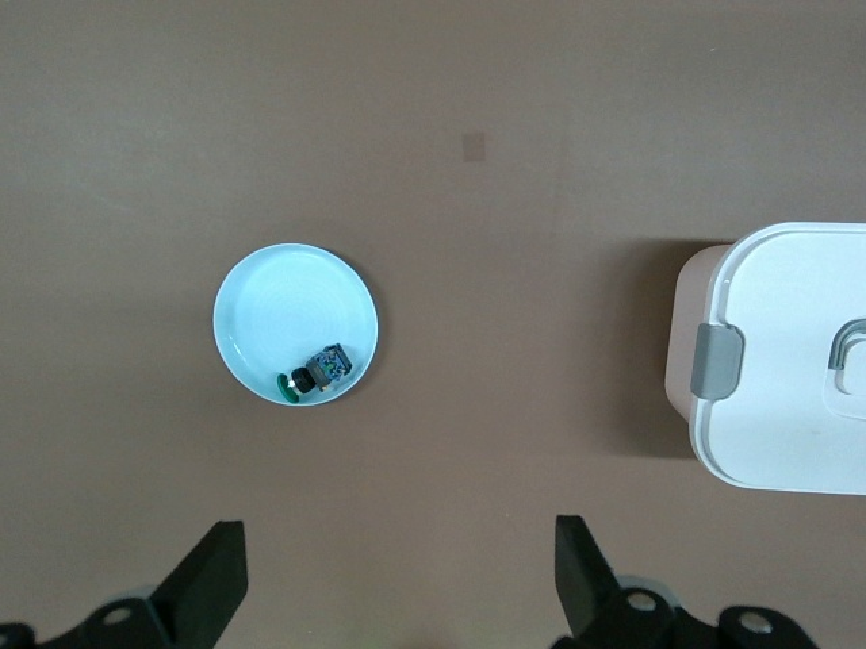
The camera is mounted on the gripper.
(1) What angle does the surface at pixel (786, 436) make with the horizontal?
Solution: 2°
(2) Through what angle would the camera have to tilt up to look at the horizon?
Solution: 80°
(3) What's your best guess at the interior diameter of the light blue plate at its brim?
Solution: 173mm
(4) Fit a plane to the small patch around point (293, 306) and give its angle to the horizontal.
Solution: 1°
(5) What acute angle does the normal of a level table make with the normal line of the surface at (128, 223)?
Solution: 0°
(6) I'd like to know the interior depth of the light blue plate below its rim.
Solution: 14mm
